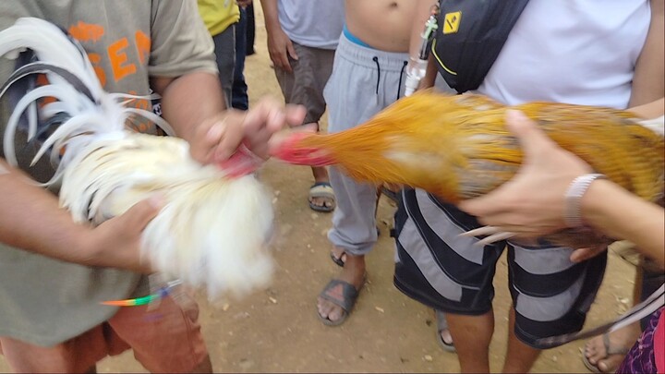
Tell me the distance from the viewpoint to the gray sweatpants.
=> 3.36 meters
